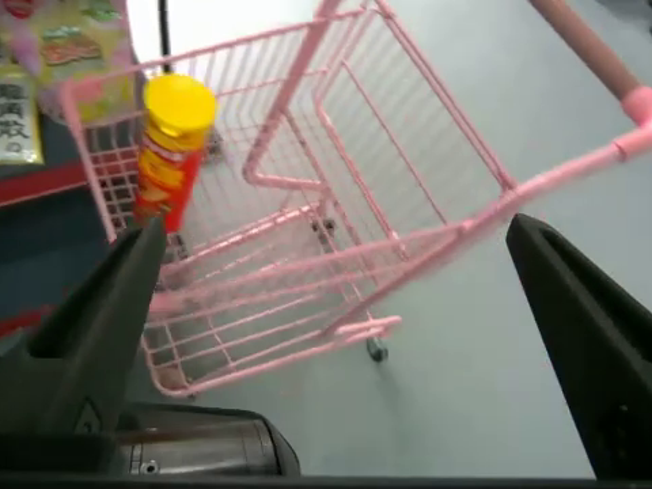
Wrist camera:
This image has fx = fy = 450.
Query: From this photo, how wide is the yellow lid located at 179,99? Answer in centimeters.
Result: I'd say 6.5 cm.
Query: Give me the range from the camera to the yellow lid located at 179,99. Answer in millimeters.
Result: It's 417 mm away.
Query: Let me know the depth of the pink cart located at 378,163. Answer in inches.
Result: I'd say 62.8 in.
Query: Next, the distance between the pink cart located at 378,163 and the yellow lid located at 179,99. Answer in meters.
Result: Roughly 1.251 m.
